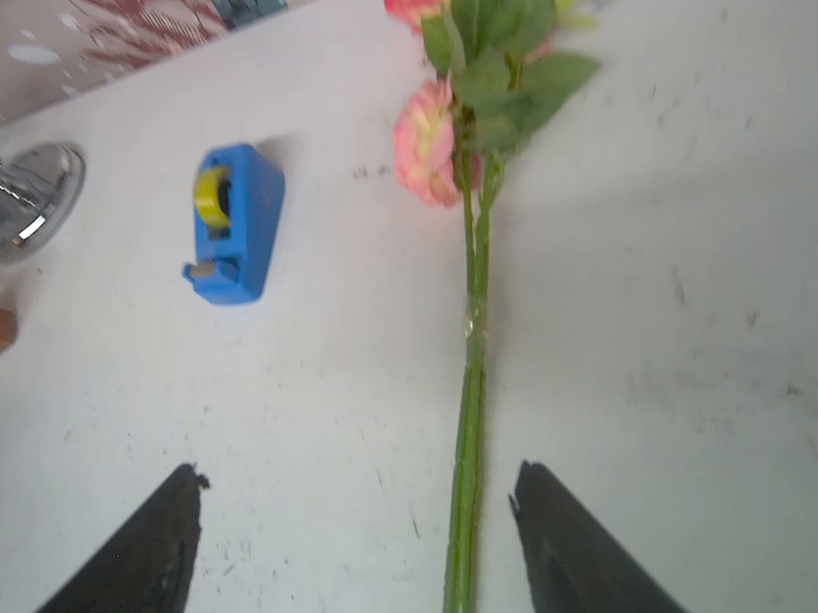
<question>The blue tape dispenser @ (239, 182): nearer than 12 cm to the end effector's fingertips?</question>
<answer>No</answer>
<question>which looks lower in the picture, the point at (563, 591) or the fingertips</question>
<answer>The point at (563, 591)</answer>
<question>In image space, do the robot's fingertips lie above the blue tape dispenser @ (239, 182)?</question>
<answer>No</answer>
